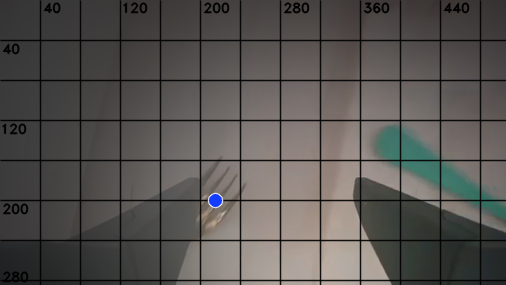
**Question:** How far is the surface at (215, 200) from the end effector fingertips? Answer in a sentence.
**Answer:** The gap is 4.4 centimeters.

